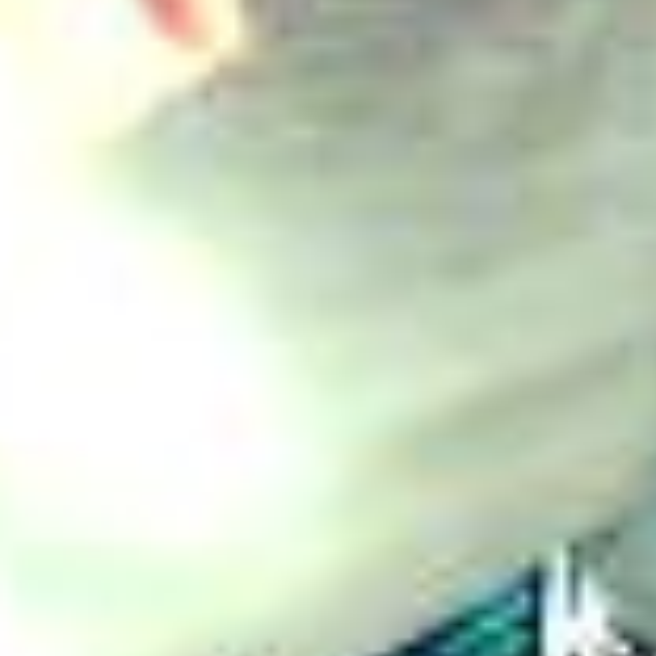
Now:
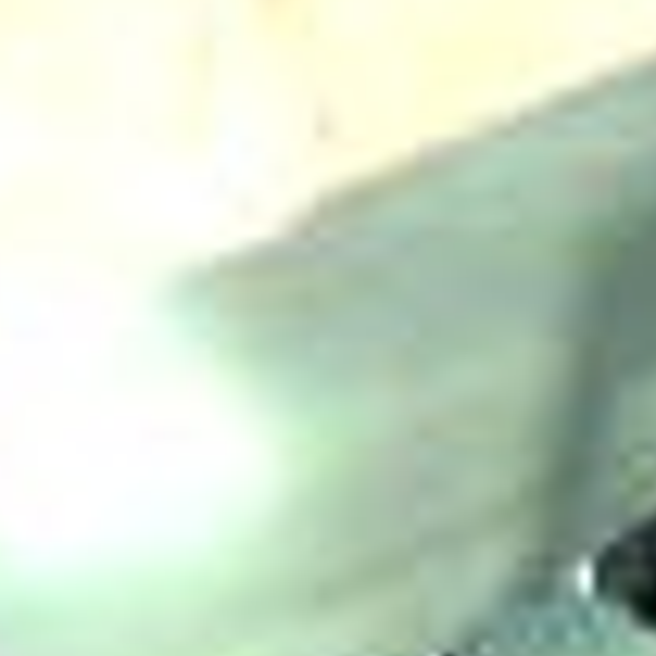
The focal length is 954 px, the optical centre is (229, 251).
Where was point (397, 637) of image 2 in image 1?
[519, 529]
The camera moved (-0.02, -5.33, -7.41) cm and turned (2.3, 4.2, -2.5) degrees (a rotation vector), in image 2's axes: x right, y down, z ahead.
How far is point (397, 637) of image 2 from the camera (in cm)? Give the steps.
Match in image 1: (519, 529)
Lens distortion: too large to triangulate
Depth by eye ≈ 38.5 cm
